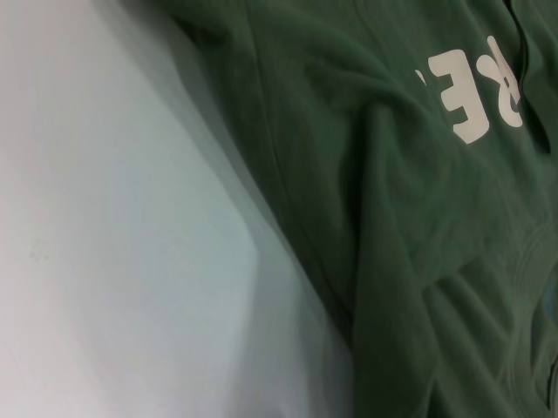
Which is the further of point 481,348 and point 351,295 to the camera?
point 481,348

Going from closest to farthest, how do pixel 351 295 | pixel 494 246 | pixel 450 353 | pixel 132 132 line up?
pixel 132 132, pixel 351 295, pixel 450 353, pixel 494 246

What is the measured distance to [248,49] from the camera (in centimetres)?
18.4

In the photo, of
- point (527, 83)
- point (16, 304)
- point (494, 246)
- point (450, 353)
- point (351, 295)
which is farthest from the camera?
point (527, 83)

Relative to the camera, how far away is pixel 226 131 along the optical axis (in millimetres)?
196

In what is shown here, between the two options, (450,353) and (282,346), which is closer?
(282,346)

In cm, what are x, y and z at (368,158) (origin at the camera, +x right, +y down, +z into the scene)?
(3.8, -2.2, 21.3)

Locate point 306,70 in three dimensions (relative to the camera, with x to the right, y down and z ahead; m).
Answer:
(0.013, -0.054, 0.203)

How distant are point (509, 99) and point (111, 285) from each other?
0.264 metres

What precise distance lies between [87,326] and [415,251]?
5.15 inches

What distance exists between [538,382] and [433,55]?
191 mm

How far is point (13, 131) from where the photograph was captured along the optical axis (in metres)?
0.149

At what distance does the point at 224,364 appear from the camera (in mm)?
173

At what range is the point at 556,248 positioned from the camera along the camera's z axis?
13.42 inches

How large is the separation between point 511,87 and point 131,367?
12.05 inches

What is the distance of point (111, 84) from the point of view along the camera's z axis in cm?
17.1

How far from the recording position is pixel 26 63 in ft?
0.510

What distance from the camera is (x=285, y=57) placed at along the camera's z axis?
195mm

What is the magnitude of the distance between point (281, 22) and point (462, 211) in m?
0.122

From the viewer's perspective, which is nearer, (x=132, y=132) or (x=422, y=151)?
(x=132, y=132)

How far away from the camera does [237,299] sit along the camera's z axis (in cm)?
18.2

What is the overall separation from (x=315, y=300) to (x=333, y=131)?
0.067 m

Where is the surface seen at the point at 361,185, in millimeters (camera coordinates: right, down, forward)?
(35, -11, 211)
